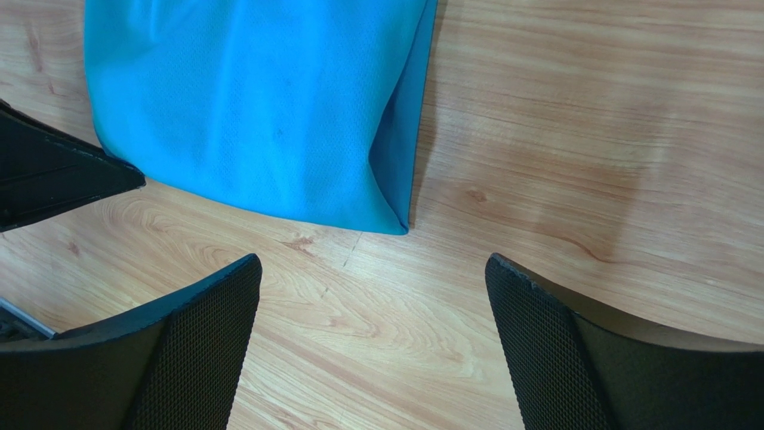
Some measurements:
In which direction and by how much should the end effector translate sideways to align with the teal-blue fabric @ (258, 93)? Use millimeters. left 59 millimeters
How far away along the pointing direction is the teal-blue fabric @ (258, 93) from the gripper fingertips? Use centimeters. 8.6 centimeters
